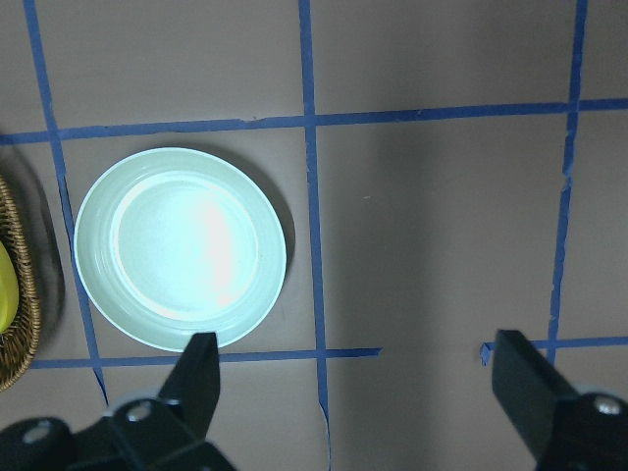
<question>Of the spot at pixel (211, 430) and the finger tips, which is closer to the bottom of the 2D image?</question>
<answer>the spot at pixel (211, 430)</answer>
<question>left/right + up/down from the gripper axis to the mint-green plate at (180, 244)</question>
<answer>left by 15.6 cm / down by 3.1 cm</answer>
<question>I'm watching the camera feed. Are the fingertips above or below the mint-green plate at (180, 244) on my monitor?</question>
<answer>below</answer>
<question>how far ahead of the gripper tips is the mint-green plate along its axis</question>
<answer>roughly 28.2 cm</answer>
